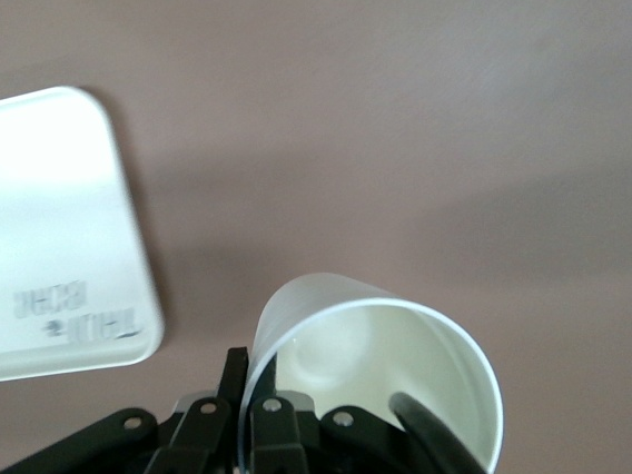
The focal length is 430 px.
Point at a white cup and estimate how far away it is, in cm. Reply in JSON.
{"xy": [354, 345], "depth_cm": 19.5}
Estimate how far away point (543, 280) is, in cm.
31.3
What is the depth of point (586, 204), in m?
0.30
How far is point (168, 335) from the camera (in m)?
0.35
